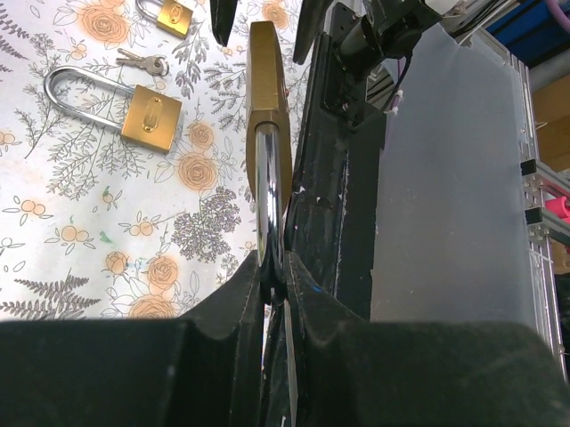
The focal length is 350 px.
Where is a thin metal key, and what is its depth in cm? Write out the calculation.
Pixel: (155, 64)
Edges: (118, 58), (168, 67)
Size in pixels = √((168 - 118)² + (67 - 58)²) = 51 px
Real size ≈ 4.8 cm
Distance from the camera = focal length · real size / size in pixels = 350 · 4.8 / 51 = 32.9 cm
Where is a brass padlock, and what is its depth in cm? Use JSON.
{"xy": [265, 97], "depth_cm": 11.3}
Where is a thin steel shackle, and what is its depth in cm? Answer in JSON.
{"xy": [58, 73], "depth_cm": 30.5}
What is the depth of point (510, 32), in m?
2.116
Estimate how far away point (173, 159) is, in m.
0.344
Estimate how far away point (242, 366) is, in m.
0.066
